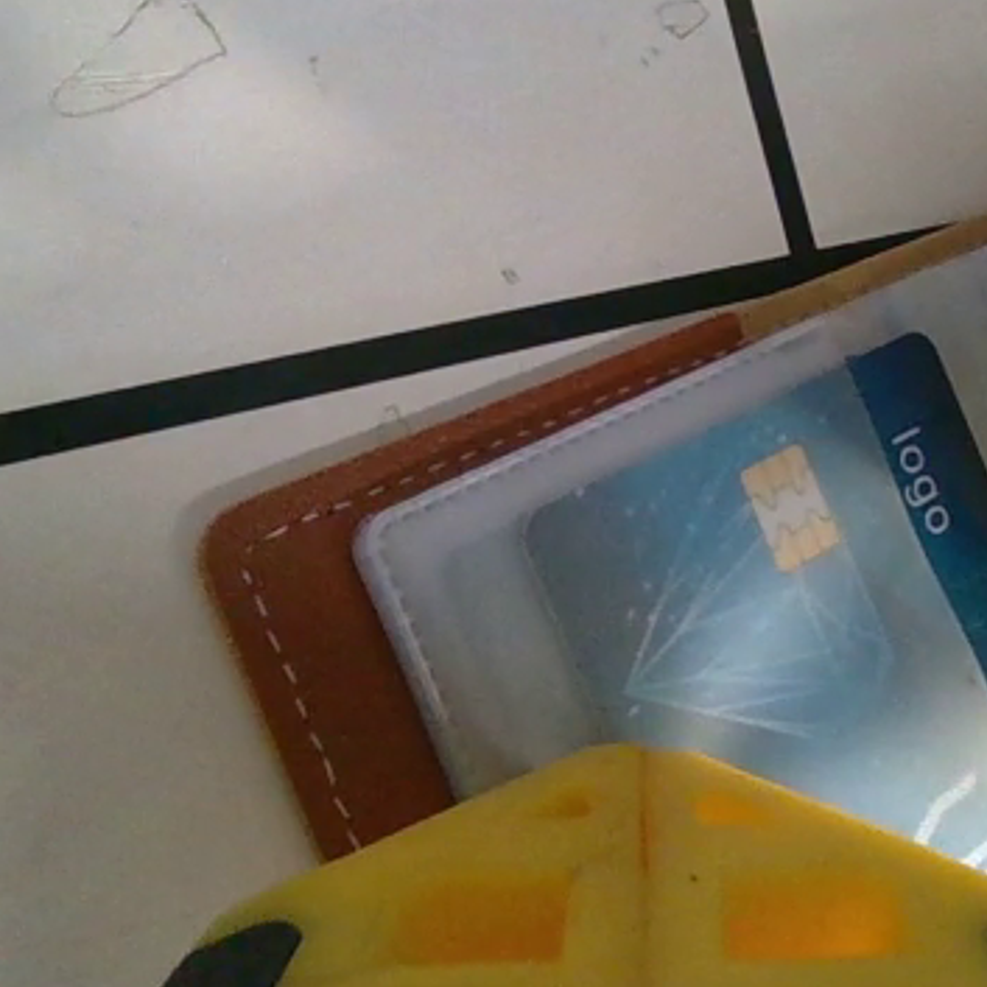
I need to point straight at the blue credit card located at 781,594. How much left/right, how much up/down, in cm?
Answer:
right by 1.5 and up by 0.9
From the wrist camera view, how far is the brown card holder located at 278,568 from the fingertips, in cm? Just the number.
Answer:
3.6
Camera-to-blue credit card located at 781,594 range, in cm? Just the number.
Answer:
10.7
